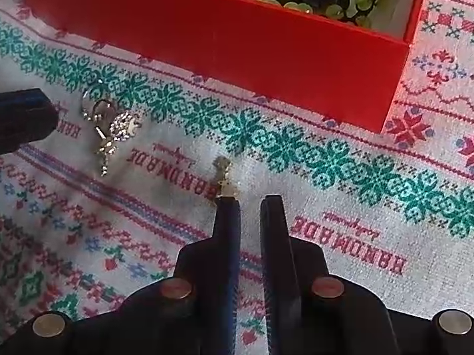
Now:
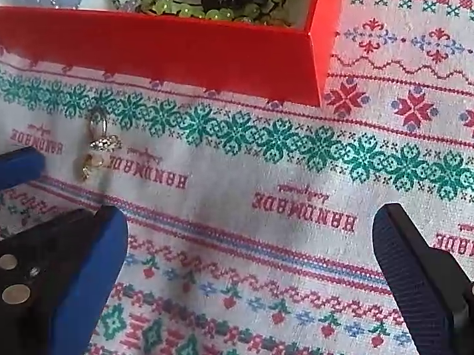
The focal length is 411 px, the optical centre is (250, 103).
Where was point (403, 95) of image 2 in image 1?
[469, 134]
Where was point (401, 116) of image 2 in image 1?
[464, 156]
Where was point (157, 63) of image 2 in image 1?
[208, 54]
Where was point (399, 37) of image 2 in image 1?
[468, 73]
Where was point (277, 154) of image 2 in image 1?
[328, 179]
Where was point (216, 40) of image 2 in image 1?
[294, 36]
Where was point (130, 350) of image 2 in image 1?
out of view
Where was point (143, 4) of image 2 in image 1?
out of view
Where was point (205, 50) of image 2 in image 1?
[276, 46]
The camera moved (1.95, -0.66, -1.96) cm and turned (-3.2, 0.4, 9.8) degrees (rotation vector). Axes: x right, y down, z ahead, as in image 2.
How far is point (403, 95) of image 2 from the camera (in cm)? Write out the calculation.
Same point in image 1: (469, 134)
Lens distortion: too large to triangulate
Depth by eye ~ 16.0 cm
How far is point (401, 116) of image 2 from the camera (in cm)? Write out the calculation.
Same point in image 1: (464, 156)
Lens distortion: too large to triangulate
Depth by eye ~ 15.7 cm
